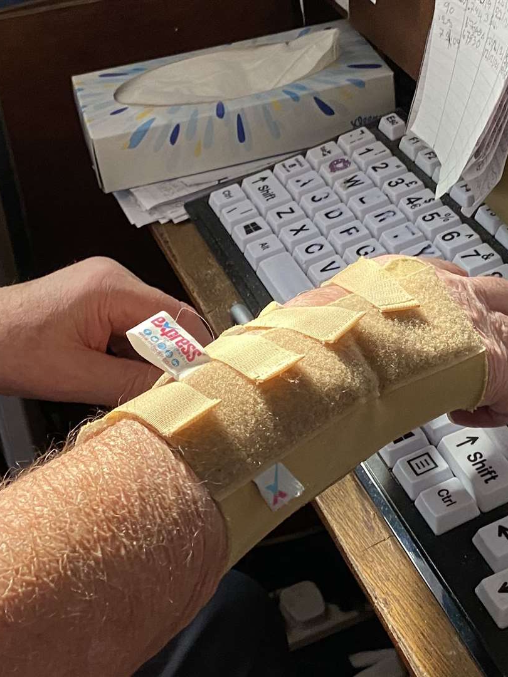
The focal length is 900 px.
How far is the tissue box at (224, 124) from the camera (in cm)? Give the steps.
Opposite edges: (83, 136), (390, 71)
Physical size ≈ 30.0 cm
Apparent size = √((390 - 83)² + (136 - 71)²) = 314 px
Distance from the camera = focal length × physical size / apparent size = 900 × 30.0 / 314 = 86.0 cm
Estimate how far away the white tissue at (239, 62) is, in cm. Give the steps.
Opposite edges: (113, 94), (338, 53)
Physical size ≈ 23.3 cm
Apparent size = √((338 - 113)² + (94 - 53)²) = 229 px
Distance from the camera = focal length × physical size / apparent size = 900 × 23.3 / 229 = 91.6 cm
